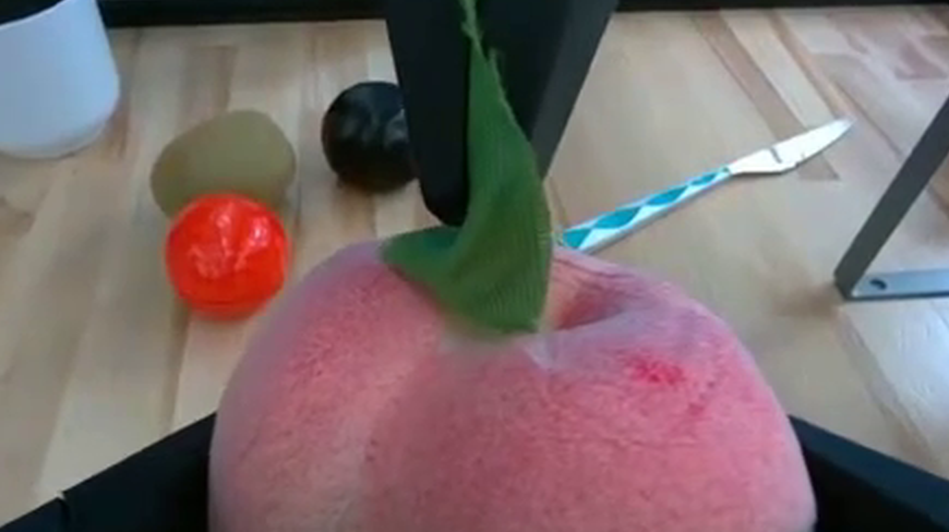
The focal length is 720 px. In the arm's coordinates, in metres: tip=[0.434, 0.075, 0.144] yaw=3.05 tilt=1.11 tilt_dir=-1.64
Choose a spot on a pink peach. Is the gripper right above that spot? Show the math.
Pink peach: at (511, 487)
Where the gripper would land: (507, 443)
Gap right in the image ≈ -0.002 m
Gap up in the image ≈ -0.026 m
Image right, in the arm's axes = (cos(yaw), sin(yaw)) = (cos(3.05), sin(3.05)) = (-0.996, 0.091)
Image up, in the arm's axes = (-sin(yaw), cos(yaw)) = (-0.091, -0.996)
Move = gap right × image right + gap up × image up = -0.002 × (-0.996, 0.091) + (-0.026) × (-0.091, -0.996) = (0.004, 0.026) m
Goal = tip + move = (0.434, 0.075) + (0.004, 0.026) = (0.438, 0.101) m
Distance to move = √(0.004² + 0.026²) = 0.026 m
Lined up (within 0.02 m)? 0.026 ≥ 0.02, so no
